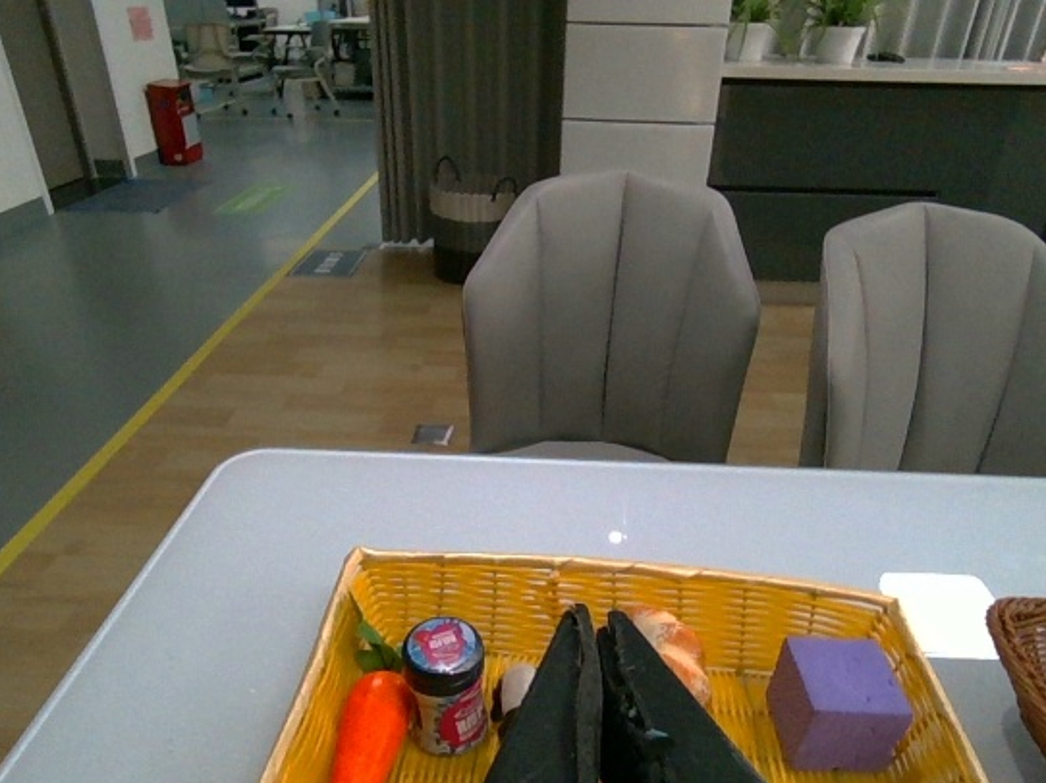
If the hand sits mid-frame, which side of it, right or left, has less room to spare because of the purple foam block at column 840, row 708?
Right
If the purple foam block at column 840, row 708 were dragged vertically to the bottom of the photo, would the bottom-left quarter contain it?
No
